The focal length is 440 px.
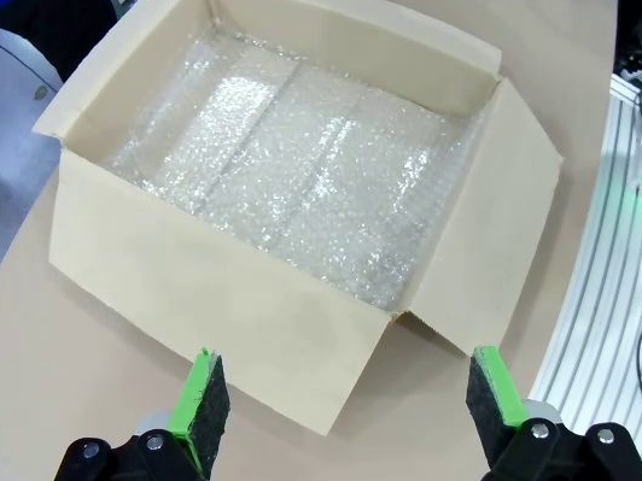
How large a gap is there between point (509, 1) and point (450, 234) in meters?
0.456

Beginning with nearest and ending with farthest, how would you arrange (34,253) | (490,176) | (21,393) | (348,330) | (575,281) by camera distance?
(348,330), (490,176), (21,393), (34,253), (575,281)

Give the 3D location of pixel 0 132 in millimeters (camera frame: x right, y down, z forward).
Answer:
(-1466, -494, 1577)

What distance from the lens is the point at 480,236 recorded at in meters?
0.343

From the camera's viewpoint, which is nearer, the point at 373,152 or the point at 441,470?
the point at 441,470

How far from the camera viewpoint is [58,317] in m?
0.414

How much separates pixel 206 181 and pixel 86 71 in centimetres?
19.0

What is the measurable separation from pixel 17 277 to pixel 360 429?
418 millimetres

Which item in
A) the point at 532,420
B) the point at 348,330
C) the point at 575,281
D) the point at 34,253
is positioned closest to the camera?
the point at 532,420

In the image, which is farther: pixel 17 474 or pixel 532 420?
pixel 17 474

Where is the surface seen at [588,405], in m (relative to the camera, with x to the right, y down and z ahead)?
(0.375, 0.234, 0.505)

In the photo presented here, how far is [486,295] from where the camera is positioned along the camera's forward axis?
1.146 ft

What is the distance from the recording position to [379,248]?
0.415 meters

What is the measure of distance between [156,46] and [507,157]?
0.385 meters

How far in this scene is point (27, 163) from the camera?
1.519 m

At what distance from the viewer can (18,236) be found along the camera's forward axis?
44.4 centimetres

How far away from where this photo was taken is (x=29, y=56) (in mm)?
1712

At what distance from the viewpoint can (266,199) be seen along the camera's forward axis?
43.8 cm

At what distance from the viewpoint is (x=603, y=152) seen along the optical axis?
2.120 feet

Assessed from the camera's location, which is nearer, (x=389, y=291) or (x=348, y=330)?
(x=348, y=330)

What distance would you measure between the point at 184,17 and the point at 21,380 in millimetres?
454

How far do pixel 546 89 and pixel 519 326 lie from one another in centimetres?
31.0

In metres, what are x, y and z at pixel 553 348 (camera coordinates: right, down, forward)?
(0.322, 0.151, 0.537)
